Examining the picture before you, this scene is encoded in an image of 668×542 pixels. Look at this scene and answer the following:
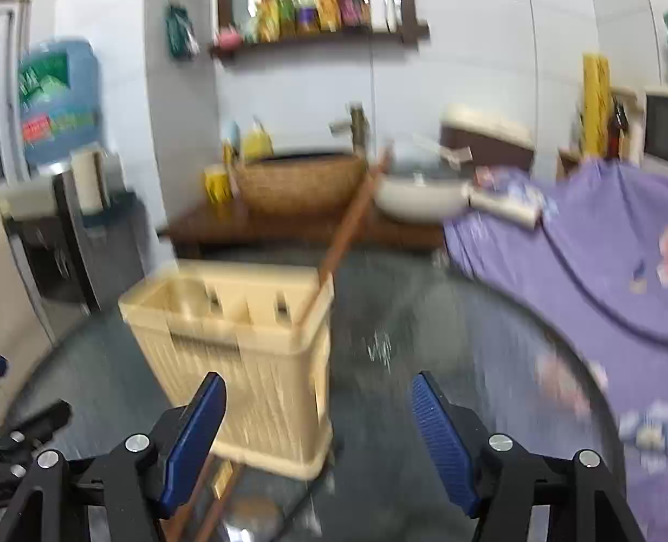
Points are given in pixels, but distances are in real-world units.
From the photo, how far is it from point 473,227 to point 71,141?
3.694 feet

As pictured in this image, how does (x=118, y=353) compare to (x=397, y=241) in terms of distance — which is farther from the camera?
(x=397, y=241)

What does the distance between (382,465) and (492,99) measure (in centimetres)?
115.8

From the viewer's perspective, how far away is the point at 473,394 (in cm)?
32.2

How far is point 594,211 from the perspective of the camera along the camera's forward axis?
65.4 cm

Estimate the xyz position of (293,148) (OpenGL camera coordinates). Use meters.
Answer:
(-0.144, 0.455, -1.173)

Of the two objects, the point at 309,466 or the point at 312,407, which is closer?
the point at 312,407

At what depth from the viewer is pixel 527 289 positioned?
2.021ft

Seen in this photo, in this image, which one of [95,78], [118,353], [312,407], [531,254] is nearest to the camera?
[312,407]

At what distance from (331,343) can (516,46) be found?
1172 millimetres

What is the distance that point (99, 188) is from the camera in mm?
714

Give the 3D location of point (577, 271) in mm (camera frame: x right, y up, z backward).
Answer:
(496, 6, -545)

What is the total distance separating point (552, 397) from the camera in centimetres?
30.1

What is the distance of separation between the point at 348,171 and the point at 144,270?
30.77 inches

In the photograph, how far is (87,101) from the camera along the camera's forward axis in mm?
708

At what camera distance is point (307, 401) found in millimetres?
207

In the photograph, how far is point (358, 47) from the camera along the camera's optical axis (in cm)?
96.4

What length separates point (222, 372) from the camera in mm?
195

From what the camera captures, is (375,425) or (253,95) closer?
(375,425)

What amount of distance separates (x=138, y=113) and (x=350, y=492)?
104.8cm

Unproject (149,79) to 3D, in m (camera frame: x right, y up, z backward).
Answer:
(-0.531, 0.578, -0.755)

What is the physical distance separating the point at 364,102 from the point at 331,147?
0.206 m

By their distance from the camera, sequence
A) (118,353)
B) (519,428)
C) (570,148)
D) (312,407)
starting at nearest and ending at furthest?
1. (312,407)
2. (519,428)
3. (118,353)
4. (570,148)
